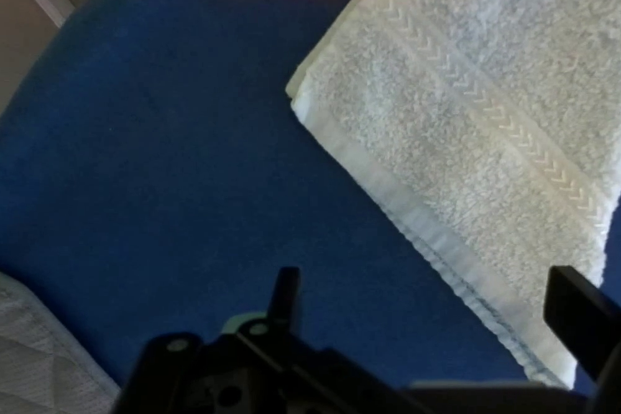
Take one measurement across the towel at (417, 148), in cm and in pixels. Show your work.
True size ≈ 15.3 cm
Edges: (302, 123), (620, 194)
Apparent size = √((620 − 302)² + (194 − 123)²) = 326 px
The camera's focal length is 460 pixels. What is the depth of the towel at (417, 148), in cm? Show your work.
Distance from the camera = focal length × true size ÷ apparent size = 460 × 15.3 ÷ 326 = 21.6 cm
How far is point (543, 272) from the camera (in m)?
0.23
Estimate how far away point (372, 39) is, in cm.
20.6
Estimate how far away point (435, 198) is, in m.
0.23
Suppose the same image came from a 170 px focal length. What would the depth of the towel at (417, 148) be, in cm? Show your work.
Distance from the camera = focal length × true size ÷ apparent size = 170 × 15.3 ÷ 326 = 8.0 cm
